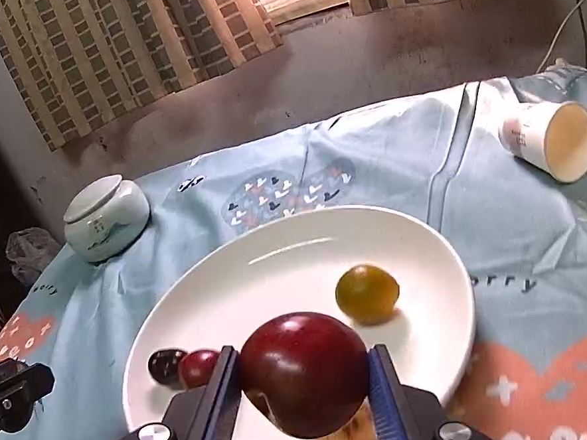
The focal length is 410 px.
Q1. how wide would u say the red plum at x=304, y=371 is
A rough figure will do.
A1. 4 centimetres.

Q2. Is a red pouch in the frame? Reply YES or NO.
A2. NO.

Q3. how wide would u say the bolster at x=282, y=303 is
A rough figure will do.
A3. Not in view.

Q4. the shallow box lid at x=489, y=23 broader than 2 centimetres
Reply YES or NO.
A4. No shallow box lid in this image.

